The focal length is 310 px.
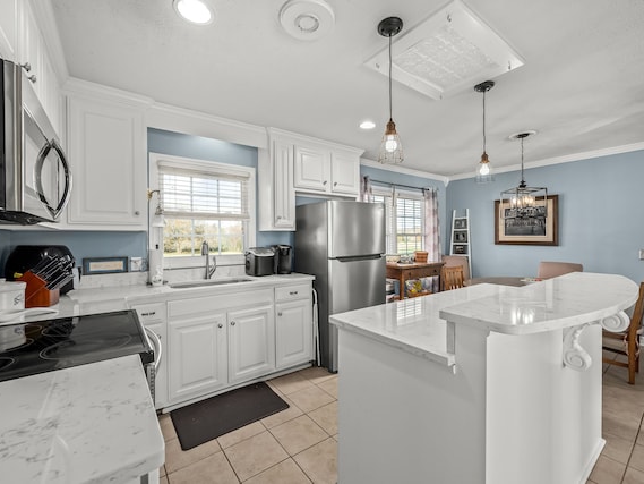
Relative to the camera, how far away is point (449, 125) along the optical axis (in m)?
3.03

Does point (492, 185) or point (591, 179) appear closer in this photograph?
point (591, 179)

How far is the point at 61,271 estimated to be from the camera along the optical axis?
6.41 feet

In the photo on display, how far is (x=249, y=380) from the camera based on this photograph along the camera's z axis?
2.70 metres

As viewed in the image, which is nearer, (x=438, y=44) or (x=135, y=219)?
(x=438, y=44)

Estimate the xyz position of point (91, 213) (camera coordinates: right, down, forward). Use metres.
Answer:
(-1.63, -0.20, 2.22)

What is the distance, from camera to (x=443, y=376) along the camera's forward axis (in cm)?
106

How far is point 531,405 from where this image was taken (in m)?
1.16

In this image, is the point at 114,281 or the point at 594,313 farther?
the point at 114,281

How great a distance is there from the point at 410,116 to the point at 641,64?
59.2 inches

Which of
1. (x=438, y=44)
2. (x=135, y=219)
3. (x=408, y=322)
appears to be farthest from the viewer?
(x=135, y=219)

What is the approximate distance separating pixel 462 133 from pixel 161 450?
3576 mm

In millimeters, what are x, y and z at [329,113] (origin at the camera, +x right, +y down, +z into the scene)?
(72, -1141, 2760)

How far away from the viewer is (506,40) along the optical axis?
1.73m

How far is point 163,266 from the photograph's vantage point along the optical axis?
2729 millimetres

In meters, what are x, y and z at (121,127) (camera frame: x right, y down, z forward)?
(-1.50, -0.86, 2.34)

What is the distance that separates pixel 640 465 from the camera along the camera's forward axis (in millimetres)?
1755

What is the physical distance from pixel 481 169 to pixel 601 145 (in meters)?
2.51

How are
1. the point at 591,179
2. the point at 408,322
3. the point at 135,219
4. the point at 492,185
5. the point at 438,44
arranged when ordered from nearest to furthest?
1. the point at 408,322
2. the point at 438,44
3. the point at 135,219
4. the point at 591,179
5. the point at 492,185

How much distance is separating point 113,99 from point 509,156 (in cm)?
453

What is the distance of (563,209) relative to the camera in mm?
4183

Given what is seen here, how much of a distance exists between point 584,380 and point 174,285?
114 inches

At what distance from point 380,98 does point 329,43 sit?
31.4 inches
